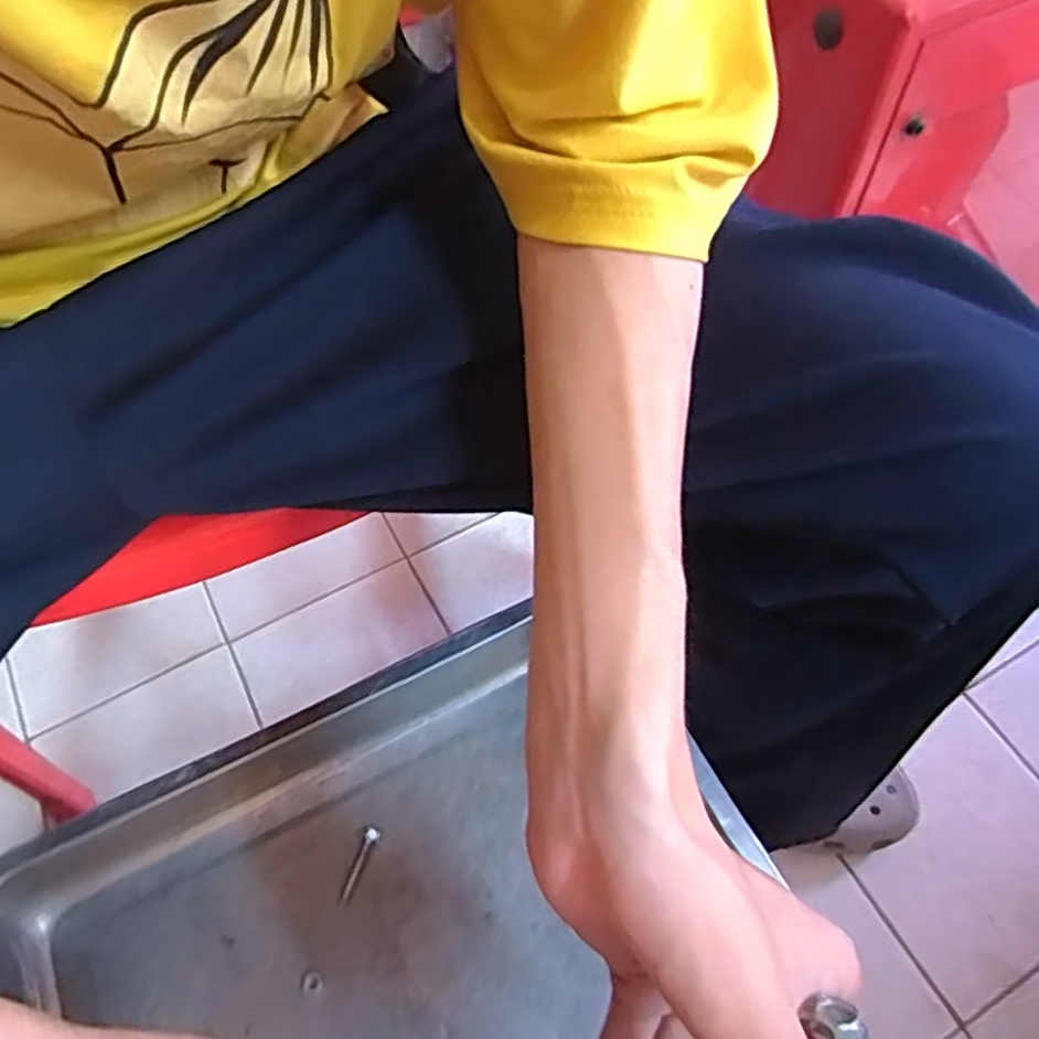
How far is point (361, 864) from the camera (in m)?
0.446
